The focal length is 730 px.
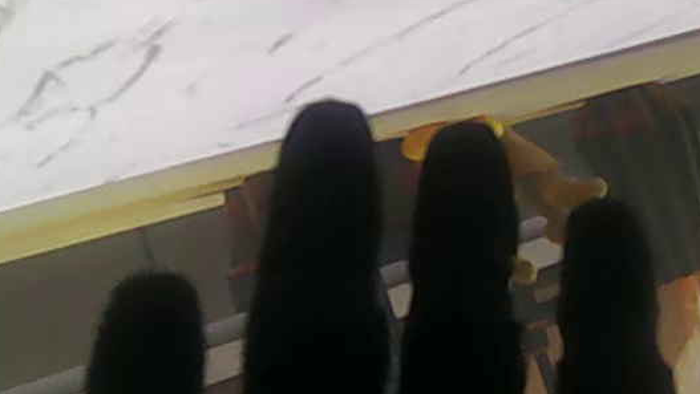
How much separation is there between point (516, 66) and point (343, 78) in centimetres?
9.7

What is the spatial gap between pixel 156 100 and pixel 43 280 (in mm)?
356

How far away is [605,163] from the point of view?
0.639 metres

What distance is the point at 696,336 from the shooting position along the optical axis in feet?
2.104

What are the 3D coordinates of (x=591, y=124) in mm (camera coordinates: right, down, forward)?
(224, -68, 646)

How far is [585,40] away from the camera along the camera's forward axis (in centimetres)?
33.8

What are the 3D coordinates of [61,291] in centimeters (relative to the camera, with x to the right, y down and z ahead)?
(-21.2, 7.1, 58.4)

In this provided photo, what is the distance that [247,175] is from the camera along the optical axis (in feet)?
1.957

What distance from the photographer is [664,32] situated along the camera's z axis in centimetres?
36.5

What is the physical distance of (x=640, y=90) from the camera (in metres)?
0.657

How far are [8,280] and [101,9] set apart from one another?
433 mm

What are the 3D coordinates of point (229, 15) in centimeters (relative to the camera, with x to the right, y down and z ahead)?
(-3.5, -5.4, 22.6)

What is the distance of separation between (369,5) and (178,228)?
388 millimetres

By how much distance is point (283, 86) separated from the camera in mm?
297

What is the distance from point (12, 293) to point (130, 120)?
1.134 feet

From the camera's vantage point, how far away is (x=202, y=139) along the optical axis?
342 millimetres

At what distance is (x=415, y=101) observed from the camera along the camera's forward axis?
362 mm
